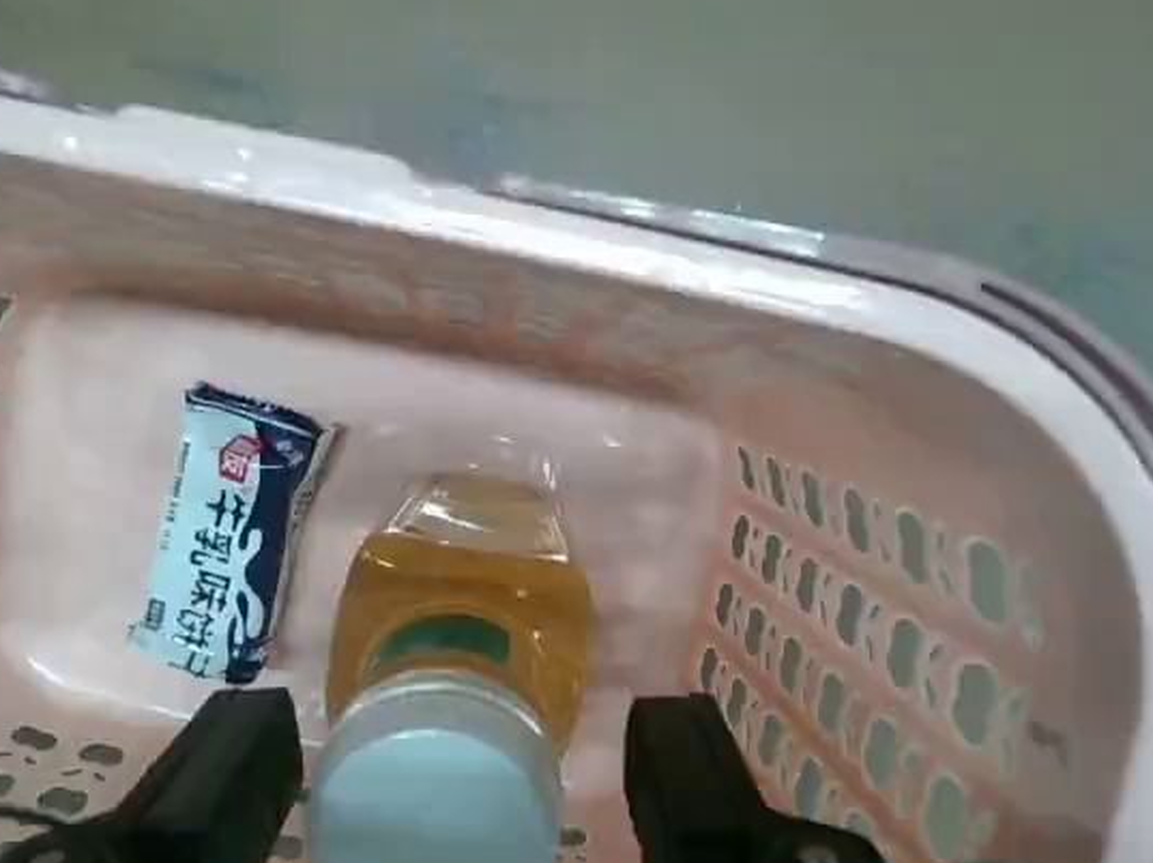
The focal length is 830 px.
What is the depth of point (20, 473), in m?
0.271
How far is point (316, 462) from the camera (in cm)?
26.5
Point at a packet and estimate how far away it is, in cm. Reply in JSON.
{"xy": [232, 533], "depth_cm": 25.7}
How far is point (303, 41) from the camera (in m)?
0.262
